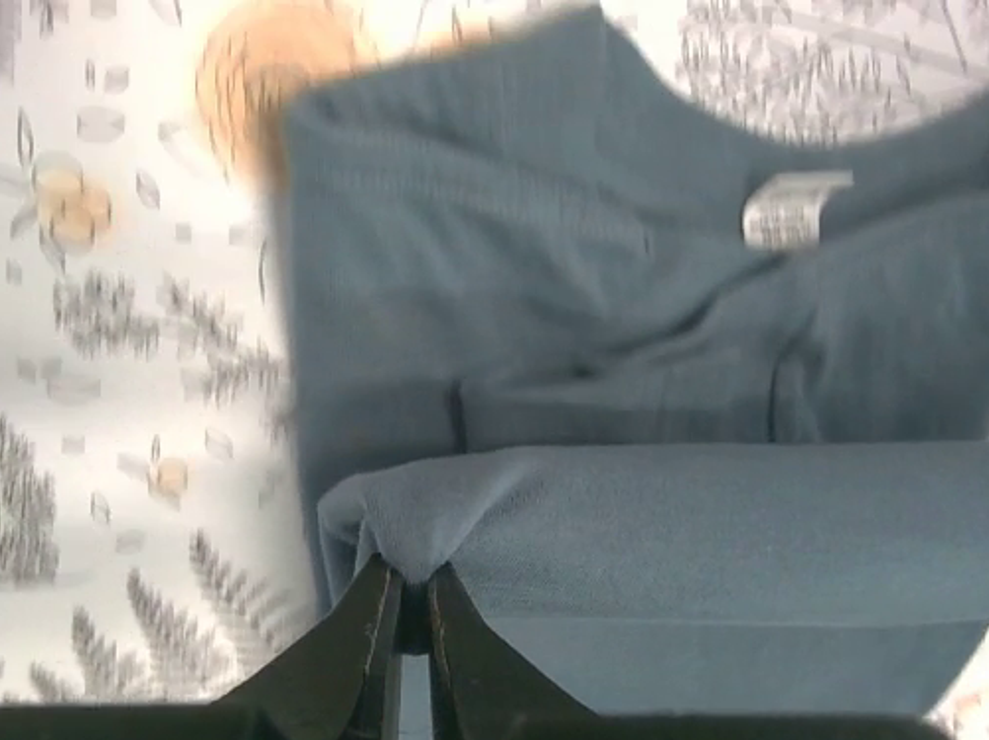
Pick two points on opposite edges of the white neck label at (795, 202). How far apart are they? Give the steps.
True size ≈ 2.0 cm
Edge pixels: (795, 172), (795, 247)
Size in pixels = 247 − 172 = 75 px
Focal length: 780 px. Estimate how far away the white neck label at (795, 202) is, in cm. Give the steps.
Distance from the camera = focal length × true size ÷ size in pixels = 780 × 2.0 ÷ 75 = 20.8 cm
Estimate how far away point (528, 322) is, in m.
0.20
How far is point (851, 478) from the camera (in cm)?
18.3
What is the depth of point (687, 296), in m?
0.21
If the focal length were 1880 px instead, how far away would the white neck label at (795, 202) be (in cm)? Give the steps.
Distance from the camera = focal length × true size ÷ size in pixels = 1880 × 2.0 ÷ 75 = 50.1 cm
